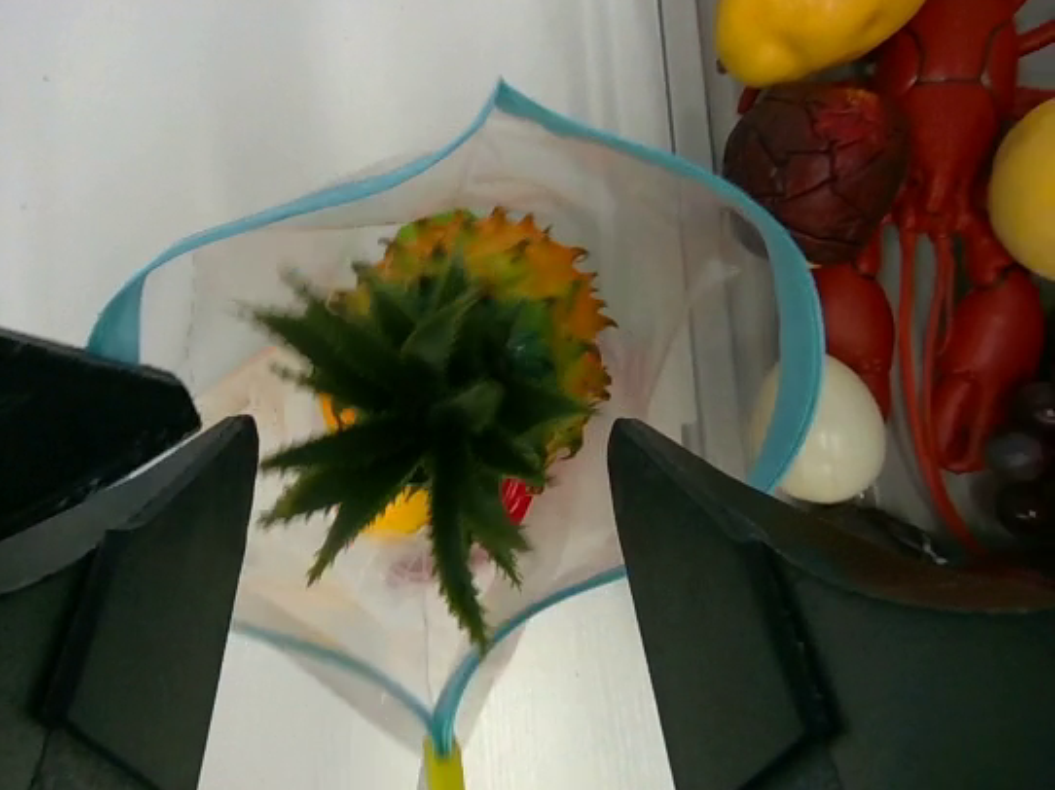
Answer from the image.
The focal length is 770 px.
What's the range from the camera to the food at (814, 150)? (in inches) Roughly is fine. 11
5 inches: is the food at (814, 150) wider than that? (Y/N) N
